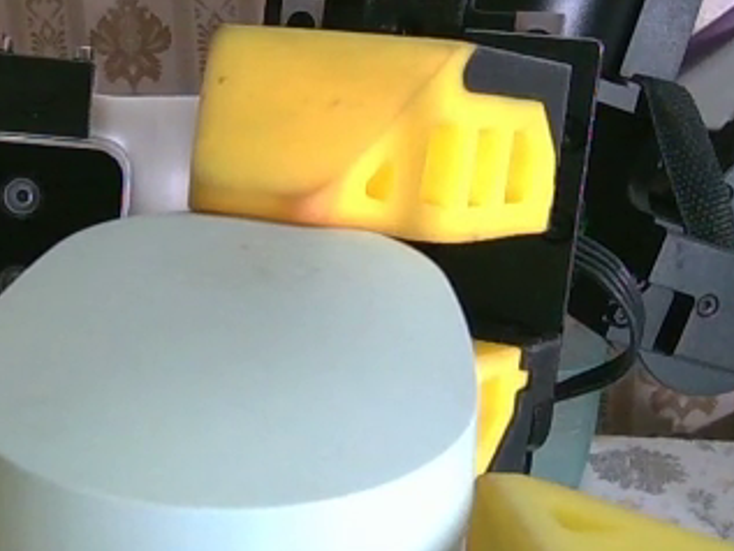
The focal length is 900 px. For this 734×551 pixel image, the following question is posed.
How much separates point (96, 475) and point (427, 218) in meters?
0.07

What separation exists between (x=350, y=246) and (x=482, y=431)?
0.203ft

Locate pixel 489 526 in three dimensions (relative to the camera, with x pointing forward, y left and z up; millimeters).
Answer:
(89, -11, -23)

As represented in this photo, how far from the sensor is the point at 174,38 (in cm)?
68.1

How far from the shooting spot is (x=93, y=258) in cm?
7.8

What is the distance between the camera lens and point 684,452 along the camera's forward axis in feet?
2.20

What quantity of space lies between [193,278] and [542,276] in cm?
9.6

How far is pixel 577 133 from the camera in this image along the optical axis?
15.7 centimetres

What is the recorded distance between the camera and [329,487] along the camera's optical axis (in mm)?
54

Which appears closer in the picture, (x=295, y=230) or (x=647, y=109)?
(x=295, y=230)

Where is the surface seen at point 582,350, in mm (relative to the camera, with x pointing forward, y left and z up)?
(231, -51, -18)

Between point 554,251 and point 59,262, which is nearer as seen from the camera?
point 59,262

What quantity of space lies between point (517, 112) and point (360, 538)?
0.08 m

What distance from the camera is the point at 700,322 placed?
0.822ft

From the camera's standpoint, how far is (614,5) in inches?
9.15

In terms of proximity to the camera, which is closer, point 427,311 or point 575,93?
point 427,311

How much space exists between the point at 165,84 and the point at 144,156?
20.91 inches

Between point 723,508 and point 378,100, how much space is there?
574 millimetres

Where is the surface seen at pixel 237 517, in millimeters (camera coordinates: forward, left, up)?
(51, 7, -13)

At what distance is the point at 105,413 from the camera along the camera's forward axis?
0.184 feet

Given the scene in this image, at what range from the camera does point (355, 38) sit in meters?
0.11

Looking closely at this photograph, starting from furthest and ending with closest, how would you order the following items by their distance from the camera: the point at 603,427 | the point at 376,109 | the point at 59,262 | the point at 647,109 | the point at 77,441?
the point at 603,427 → the point at 647,109 → the point at 376,109 → the point at 59,262 → the point at 77,441

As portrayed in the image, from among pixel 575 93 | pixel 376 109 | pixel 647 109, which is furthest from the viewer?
pixel 647 109
